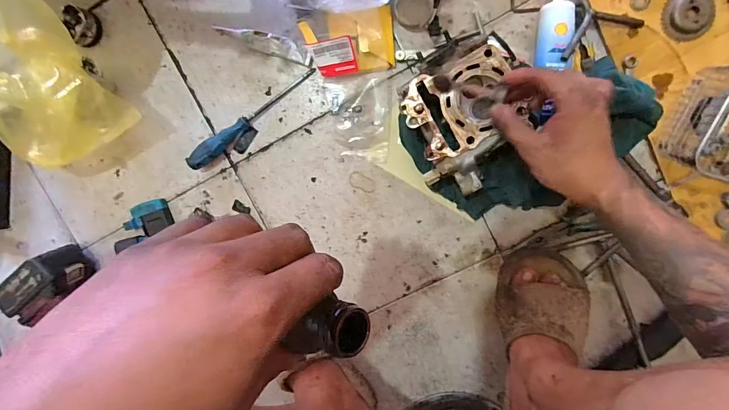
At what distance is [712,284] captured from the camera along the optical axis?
291 mm

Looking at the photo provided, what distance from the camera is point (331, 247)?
0.551m

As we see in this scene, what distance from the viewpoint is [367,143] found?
534 mm

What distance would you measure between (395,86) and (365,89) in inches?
1.71

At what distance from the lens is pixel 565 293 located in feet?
1.622

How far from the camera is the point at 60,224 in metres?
0.623

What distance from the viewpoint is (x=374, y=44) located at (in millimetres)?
488

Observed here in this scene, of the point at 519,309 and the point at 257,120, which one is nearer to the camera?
the point at 519,309

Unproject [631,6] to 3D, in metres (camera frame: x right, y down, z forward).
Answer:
(0.345, -0.256, 0.481)

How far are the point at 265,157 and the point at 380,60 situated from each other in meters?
0.217

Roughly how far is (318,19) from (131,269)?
1.451 ft

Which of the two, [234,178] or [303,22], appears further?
[234,178]

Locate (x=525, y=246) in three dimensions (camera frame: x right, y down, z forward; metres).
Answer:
(0.232, 0.060, 0.537)

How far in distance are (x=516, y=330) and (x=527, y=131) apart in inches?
10.29

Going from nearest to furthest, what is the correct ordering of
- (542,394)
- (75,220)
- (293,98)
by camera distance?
(542,394)
(293,98)
(75,220)

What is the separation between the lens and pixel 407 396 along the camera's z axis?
59.3 centimetres

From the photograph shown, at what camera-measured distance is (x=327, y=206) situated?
1.815 ft

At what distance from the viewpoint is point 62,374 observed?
0.348 ft

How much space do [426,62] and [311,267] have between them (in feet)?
1.162

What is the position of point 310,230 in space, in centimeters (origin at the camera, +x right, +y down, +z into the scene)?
(-8.0, 3.8, 55.3)

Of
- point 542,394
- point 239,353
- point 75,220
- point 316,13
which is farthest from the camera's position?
point 75,220

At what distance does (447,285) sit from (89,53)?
64.4 centimetres

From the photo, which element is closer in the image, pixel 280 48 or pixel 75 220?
pixel 280 48
